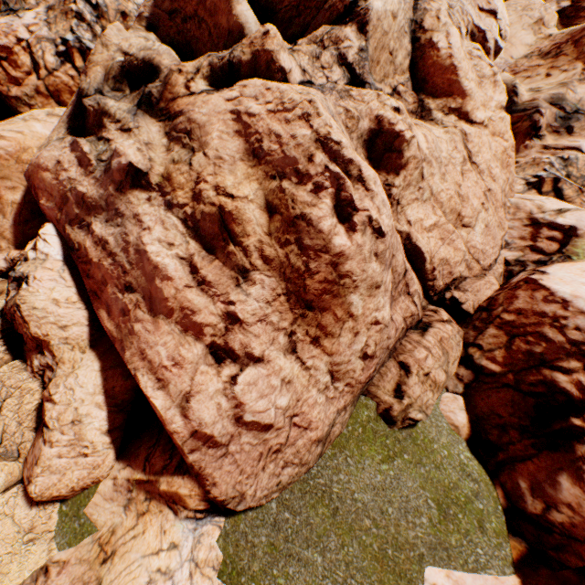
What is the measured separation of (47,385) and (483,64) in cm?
1338

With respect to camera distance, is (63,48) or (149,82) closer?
(149,82)

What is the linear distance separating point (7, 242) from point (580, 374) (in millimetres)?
12804

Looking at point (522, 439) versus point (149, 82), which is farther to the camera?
point (149, 82)

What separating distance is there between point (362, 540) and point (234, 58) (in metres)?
9.58

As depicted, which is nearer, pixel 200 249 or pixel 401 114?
pixel 200 249

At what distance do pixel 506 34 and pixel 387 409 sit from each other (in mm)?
19673

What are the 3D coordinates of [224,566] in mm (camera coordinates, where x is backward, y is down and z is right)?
(-5258, 4921, -1224)

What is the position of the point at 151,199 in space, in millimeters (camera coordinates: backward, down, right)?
(-5566, -1766, -2688)

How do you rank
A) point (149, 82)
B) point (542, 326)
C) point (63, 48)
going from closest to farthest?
point (542, 326), point (149, 82), point (63, 48)

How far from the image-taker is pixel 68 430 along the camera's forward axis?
5500 mm

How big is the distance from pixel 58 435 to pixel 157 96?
23.4 feet

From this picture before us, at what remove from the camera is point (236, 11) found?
264 inches

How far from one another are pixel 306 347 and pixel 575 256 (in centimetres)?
802

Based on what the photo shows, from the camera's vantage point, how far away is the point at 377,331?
546 cm

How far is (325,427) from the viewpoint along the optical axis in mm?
5594

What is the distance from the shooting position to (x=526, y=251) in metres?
8.36

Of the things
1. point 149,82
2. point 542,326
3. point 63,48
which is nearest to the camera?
point 542,326

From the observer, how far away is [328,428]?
5.64 metres

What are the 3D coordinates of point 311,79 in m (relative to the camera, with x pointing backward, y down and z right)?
(-6.40, -4.65, 0.41)

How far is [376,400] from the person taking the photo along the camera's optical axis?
620cm

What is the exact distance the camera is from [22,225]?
7309 mm

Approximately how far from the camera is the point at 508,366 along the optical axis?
20.3ft
